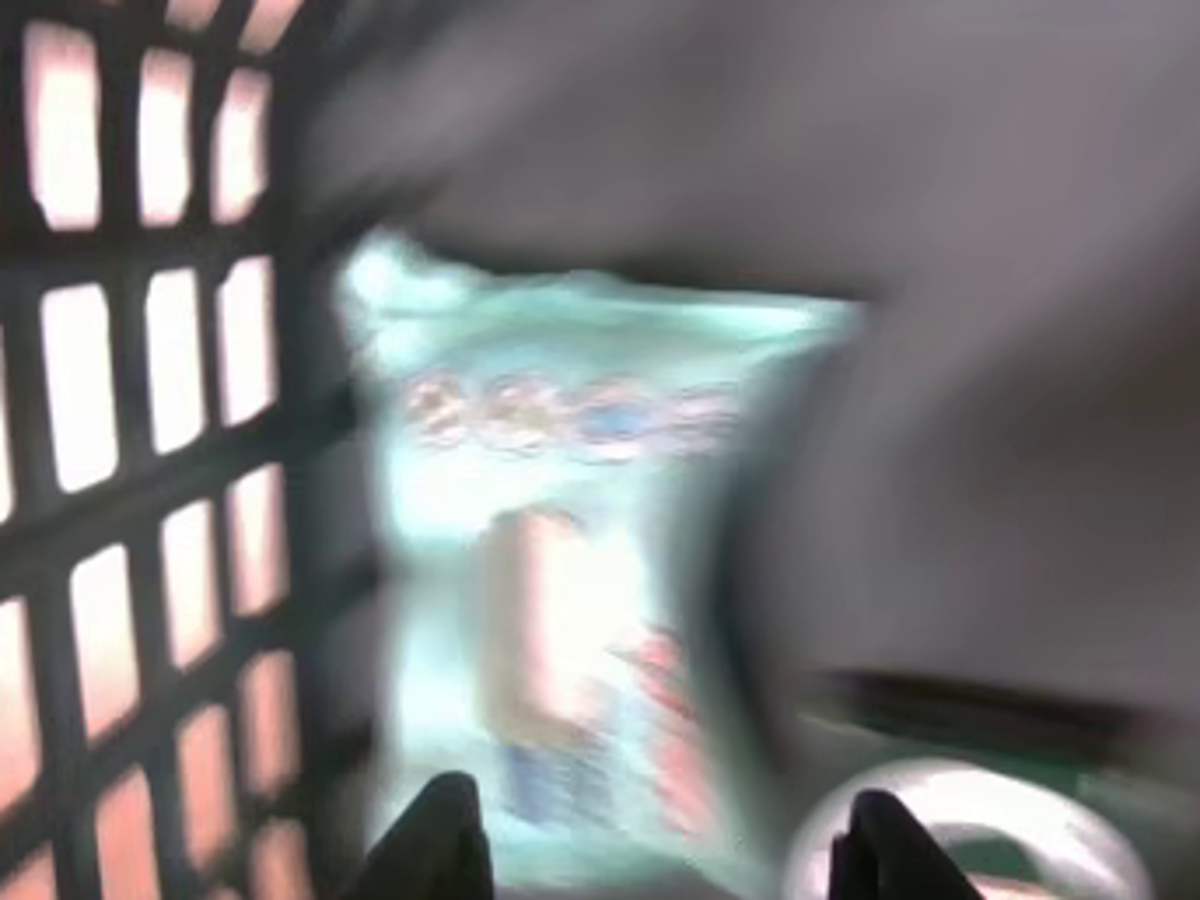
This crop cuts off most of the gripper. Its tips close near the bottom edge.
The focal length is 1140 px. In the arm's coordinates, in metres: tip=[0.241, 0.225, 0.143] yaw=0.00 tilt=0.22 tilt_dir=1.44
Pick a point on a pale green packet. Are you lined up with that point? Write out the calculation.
Pale green packet: at (568, 393)
Spot straight below the gripper: (669, 513)
Gap right in the image ≈ -0.017 m
Gap up in the image ≈ 0.020 m
Image right, in the arm's axes = (cos(yaw), sin(yaw)) = (cos(0.00), sin(0.00)) = (1.000, 0.000)
Image up, in the arm's axes = (-sin(yaw), cos(yaw)) = (0.000, 1.000)
Move = gap right · image right + gap up · image up = -0.017 · (1.000, 0.000) + 0.020 · (0.000, 1.000) = (-0.017, 0.020) m
New position = tip + move = (0.241, 0.225) + (-0.017, 0.020) = (0.224, 0.245) m
Length of the move = √((-0.017)² + 0.020²) = 0.026 m
Lined up (within 0.02 m)? 0.026 ≥ 0.02, so no
